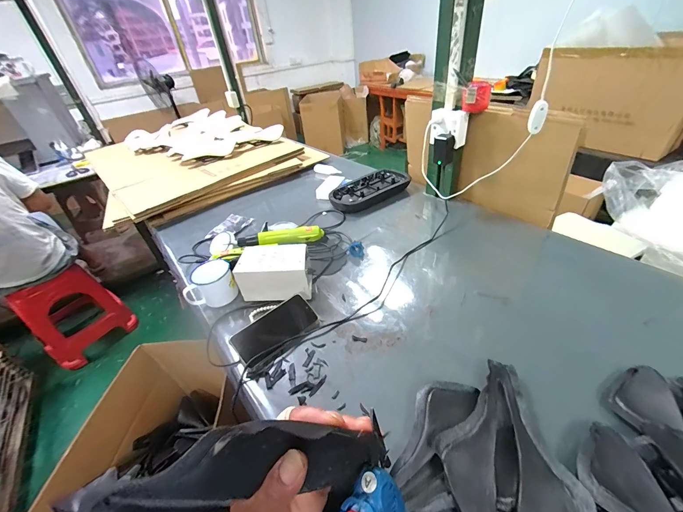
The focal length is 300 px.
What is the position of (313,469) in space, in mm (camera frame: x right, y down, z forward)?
(-18, 135, 189)

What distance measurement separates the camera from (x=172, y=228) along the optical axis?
1.073 metres

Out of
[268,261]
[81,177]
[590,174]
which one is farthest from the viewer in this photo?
[590,174]

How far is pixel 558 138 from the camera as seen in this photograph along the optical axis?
0.670 m

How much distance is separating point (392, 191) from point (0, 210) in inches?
61.61

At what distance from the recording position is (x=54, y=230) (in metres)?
1.483

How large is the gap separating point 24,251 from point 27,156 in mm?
917

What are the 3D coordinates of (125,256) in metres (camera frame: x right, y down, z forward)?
(-1.582, 0.005, 2.189)

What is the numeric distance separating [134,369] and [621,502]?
1.144 metres

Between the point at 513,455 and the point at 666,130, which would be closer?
the point at 513,455

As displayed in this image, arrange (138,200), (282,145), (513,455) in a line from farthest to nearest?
(282,145) → (138,200) → (513,455)

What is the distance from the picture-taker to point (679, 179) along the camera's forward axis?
1.645m

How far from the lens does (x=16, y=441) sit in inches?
47.19

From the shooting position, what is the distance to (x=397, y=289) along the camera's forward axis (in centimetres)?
71.6

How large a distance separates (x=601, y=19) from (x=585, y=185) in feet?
3.315

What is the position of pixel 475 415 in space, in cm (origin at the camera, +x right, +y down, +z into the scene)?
(19.2, 22.7, 42.4)

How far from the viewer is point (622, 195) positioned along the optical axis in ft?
5.531

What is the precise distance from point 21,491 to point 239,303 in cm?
127.8

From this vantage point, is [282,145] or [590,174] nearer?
[282,145]

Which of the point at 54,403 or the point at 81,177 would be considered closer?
the point at 54,403

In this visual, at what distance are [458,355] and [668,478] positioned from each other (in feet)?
0.880

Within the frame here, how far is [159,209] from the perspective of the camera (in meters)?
1.029

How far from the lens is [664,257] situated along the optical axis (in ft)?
5.034
